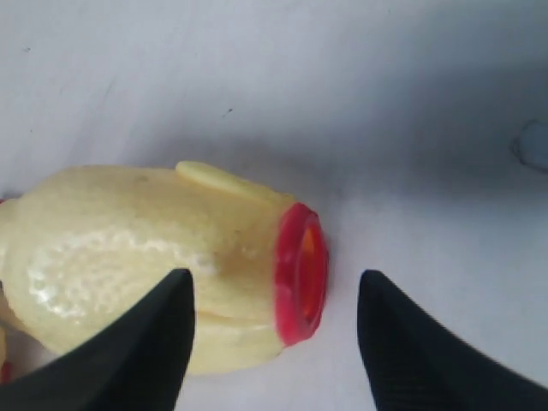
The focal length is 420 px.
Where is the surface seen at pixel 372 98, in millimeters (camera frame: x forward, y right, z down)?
(210, 49, -44)

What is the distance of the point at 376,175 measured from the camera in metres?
0.193

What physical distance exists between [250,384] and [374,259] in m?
0.074

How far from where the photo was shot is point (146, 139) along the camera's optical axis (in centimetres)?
25.5

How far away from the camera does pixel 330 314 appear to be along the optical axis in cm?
17.7

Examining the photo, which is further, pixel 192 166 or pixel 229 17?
pixel 229 17

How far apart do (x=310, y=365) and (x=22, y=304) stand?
0.113 meters

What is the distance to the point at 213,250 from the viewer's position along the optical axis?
0.472ft

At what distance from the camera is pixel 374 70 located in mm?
216

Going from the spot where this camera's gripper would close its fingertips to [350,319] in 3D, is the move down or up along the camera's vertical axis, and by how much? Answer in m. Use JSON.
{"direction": "down", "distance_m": 0.023}

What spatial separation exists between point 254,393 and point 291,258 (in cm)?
7.0

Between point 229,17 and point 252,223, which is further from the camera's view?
point 229,17

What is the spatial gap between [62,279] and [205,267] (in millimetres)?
52

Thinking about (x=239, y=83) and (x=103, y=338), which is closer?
(x=103, y=338)

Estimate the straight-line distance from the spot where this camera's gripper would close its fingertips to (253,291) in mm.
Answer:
26

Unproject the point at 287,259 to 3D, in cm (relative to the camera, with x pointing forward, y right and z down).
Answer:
(14.4, 0.5, 2.5)

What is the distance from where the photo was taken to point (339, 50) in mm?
230

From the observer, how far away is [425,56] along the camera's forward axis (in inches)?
8.20

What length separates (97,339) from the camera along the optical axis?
0.081 metres

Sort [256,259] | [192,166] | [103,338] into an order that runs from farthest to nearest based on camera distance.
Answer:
[192,166], [256,259], [103,338]

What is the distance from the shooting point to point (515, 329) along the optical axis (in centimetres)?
15.2

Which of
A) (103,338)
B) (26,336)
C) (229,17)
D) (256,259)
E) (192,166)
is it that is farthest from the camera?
(229,17)

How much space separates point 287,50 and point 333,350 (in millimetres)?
162

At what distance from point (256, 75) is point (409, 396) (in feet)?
0.645

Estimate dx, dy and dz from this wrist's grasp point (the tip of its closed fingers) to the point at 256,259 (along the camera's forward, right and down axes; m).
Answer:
(0.024, -0.007, -0.007)

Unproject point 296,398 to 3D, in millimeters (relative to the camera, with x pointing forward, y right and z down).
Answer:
(169, 9, 84)

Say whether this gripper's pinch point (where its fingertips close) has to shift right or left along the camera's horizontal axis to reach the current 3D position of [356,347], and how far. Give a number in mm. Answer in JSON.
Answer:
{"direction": "right", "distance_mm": 32}
